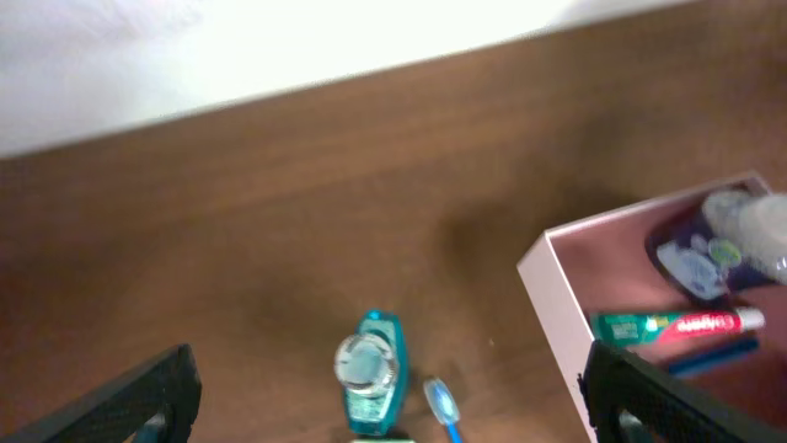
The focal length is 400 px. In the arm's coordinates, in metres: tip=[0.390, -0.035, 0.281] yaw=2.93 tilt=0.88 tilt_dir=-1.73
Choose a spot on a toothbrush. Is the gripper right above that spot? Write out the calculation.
Toothbrush: at (435, 389)
Spot straight below the gripper: (412, 391)
Offset right in the picture ≈ 0.020 m
Offset up in the picture ≈ 0.001 m
Picture right, in the arm's axes = (cos(yaw), sin(yaw)) = (cos(2.93), sin(2.93)) = (-0.978, 0.210)
Picture up, in the arm's axes = (-sin(yaw), cos(yaw)) = (-0.210, -0.978)
Move = offset right × picture right + offset up × picture up = 0.020 × (-0.978, 0.210) + 0.001 × (-0.210, -0.978) = (-0.020, 0.003) m
Target = tip + move = (0.390, -0.035) + (-0.020, 0.003) = (0.370, -0.032) m
Length of the move = √((-0.020)² + 0.003²) = 0.02022 m
Lined up (within 0.02 m)? 0.02022 ≥ 0.02, so no
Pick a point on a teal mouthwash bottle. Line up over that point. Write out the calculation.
Teal mouthwash bottle: at (370, 364)
Spot straight below the gripper: (412, 391)
Offset right in the picture ≈ -0.019 m
Offset up in the picture ≈ 0.009 m
Picture right, in the arm's axes = (cos(yaw), sin(yaw)) = (cos(2.93), sin(2.93)) = (-0.978, 0.210)
Picture up, in the arm's axes = (-sin(yaw), cos(yaw)) = (-0.210, -0.978)
Move = offset right × picture right + offset up × picture up = -0.019 × (-0.978, 0.210) + 0.009 × (-0.210, -0.978) = (0.017, -0.013) m
Target = tip + move = (0.390, -0.035) + (0.017, -0.013) = (0.407, -0.048) m
Length of the move = √(0.017² + (-0.013)²) = 0.021 m
Lined up before moving (within 0.02 m)? 0.021 ≥ 0.02, so no
